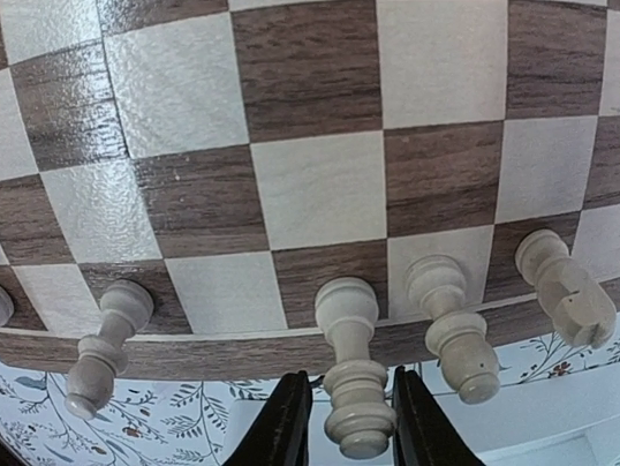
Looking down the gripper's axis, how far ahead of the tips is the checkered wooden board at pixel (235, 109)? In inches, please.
0.8 inches
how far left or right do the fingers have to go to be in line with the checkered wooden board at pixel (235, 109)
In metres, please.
0.025 metres left
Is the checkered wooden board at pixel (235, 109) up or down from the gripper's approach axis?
up
